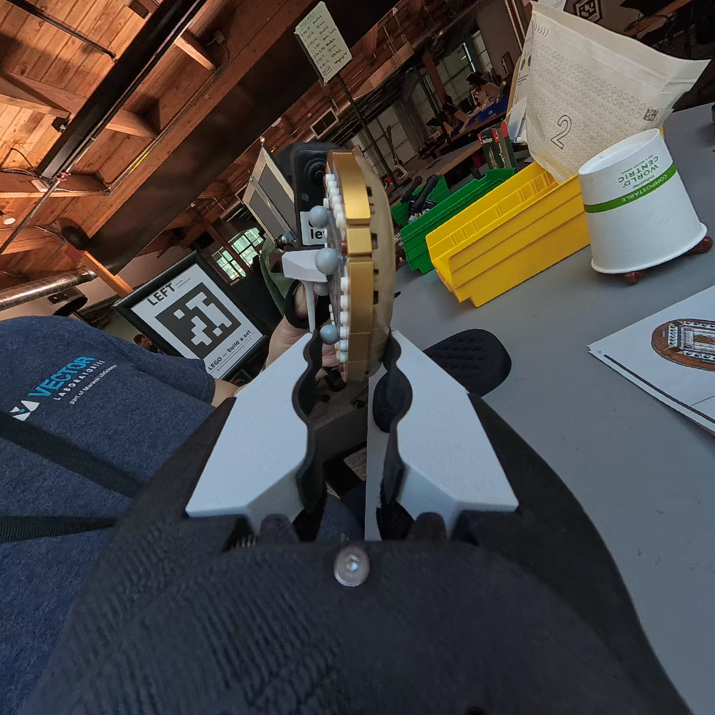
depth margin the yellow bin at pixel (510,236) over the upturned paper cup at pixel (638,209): 13.1 cm
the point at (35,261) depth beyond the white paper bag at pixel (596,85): 452.9 cm
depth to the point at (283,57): 389.8 cm
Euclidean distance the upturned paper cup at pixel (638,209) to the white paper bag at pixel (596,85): 22.3 cm
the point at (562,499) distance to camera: 6.4 cm
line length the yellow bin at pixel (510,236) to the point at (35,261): 721.5 cm
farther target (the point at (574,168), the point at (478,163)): The point at (478,163)
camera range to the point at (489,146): 101.7 cm
